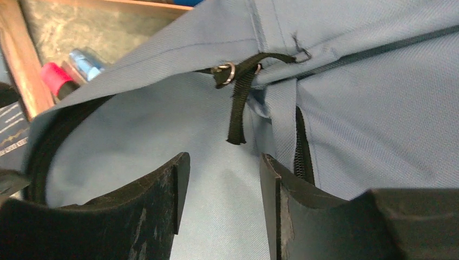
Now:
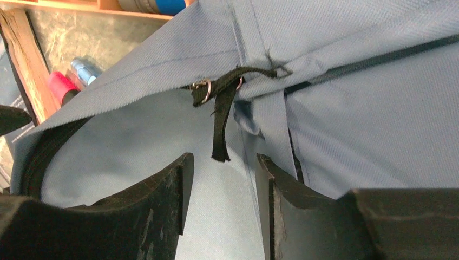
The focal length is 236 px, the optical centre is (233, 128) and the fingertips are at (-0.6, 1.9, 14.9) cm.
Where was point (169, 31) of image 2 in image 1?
[192, 19]
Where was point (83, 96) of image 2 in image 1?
[104, 76]
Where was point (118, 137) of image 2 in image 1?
[130, 123]
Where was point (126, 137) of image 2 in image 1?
[139, 122]
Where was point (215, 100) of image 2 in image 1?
[235, 83]
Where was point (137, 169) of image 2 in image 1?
[146, 155]
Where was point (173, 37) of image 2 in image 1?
[196, 23]
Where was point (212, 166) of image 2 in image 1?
[224, 151]
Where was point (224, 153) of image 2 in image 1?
[240, 136]
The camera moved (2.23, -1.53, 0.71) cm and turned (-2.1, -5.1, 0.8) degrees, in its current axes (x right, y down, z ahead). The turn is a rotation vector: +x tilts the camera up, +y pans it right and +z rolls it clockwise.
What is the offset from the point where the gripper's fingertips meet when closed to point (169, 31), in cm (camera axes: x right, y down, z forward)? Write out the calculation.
Match in image 1: (192, 19)
Lens distortion: small
Corrected for the turn = (192, 19) rotated by (2.1, 5.1, -0.8) degrees = (211, 10)
Parallax in x = 211 - 169 = 42 px
Pixels from centre = 211 - 233 = -22 px
Depth = (focal length * move right - pixels from centre * move ahead) / parallax = (236 * 2.23 - (-22) * 0.71) / 42 = (526.28 - (-15.62)) / 42 = 541.9 / 42 = 12.9 cm
Right of the camera = (x - centre x) * depth / focal length = (169 - 233) * 12.9 / 236 = -3.5 cm
Down from the camera = (y - centre y) * depth / focal length = (31 - 128) * 12.9 / 236 = -5.3 cm
From the fingertips = (right, down, depth) - fingertips = (-3.5, -5.3, 12.9) - (-0.6, 1.9, 14.9) = (-2.9, -7.2, -2.0) cm
Is that point where the fingertips would close? no
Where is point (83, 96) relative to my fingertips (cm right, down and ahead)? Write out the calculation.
Match in image 1: (104, 76)
Lens distortion: small
Corrected for the turn = (104, 76) rotated by (2.1, 5.1, -0.8) degrees = (128, 71)
Parallax in x = 128 - 83 = 45 px
Pixels from centre = 128 - 233 = -105 px
Depth = (focal length * move right - pixels from centre * move ahead) / parallax = (236 * 2.23 - (-105) * 0.71) / 45 = (526.28 - (-74.55)) / 45 = 600.83 / 45 = 13.4 cm
Right of the camera = (x - centre x) * depth / focal length = (83 - 233) * 13.4 / 236 = -8.5 cm
Down from the camera = (y - centre y) * depth / focal length = (96 - 128) * 13.4 / 236 = -1.8 cm
From the fingertips = (right, down, depth) - fingertips = (-8.5, -1.8, 13.4) - (-0.6, 1.9, 14.9) = (-7.9, -3.7, -1.5) cm
Is that point where the fingertips would close? no
